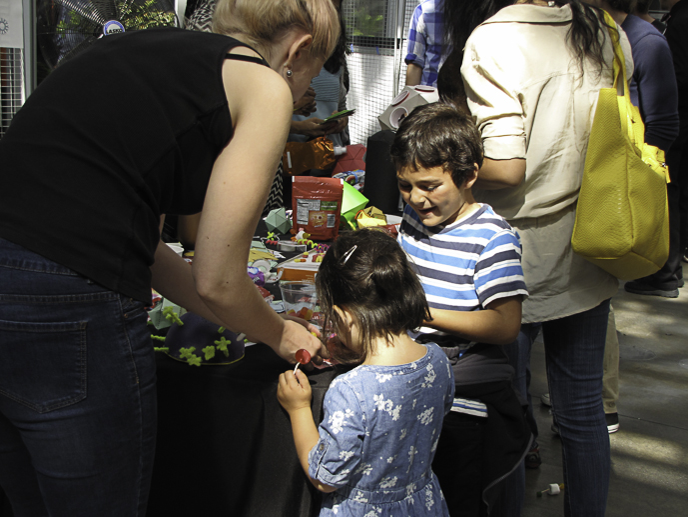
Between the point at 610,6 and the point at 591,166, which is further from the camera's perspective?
the point at 610,6

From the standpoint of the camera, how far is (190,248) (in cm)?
203

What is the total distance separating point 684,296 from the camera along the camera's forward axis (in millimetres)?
4340

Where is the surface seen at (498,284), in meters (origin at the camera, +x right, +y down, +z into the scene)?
(0.35, 0.06, 1.25)

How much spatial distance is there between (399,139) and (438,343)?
52 centimetres

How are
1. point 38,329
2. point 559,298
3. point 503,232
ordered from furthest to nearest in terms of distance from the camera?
point 559,298
point 503,232
point 38,329

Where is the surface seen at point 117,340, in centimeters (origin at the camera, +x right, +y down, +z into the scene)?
(-36, 13, 87)

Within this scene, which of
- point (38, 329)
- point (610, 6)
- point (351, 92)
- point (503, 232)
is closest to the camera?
point (38, 329)

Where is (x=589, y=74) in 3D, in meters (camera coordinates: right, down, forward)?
(0.65, -0.48, 1.46)

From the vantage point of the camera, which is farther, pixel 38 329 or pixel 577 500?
pixel 577 500

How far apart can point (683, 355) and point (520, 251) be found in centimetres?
278

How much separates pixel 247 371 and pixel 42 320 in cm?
52

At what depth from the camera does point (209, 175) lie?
0.95 meters

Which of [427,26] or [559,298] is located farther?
[427,26]

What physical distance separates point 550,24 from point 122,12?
6.87 ft

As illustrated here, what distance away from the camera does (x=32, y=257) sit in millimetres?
821

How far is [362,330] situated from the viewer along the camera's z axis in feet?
3.58

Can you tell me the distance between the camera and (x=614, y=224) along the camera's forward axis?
4.66 feet

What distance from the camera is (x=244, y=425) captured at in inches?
48.2

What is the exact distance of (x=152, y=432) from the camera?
941 millimetres

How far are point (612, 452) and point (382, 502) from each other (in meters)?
1.87

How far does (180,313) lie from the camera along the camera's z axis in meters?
1.42

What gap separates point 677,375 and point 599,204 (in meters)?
2.32
